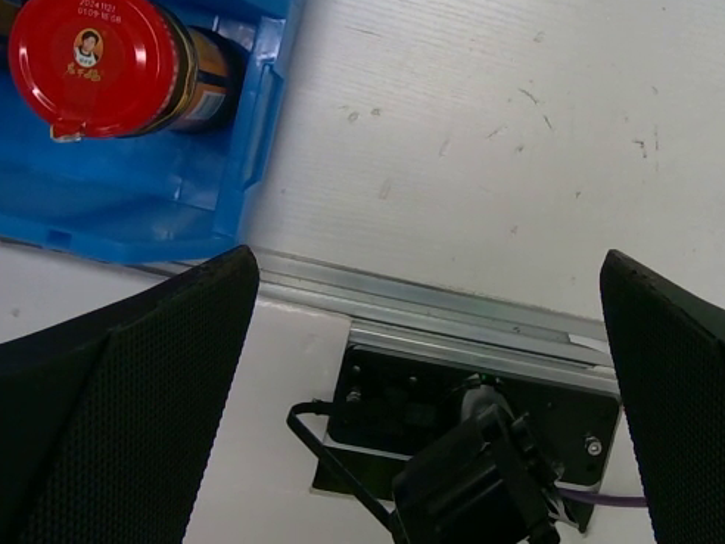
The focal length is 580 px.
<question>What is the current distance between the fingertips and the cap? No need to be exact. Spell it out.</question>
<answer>seven inches</answer>
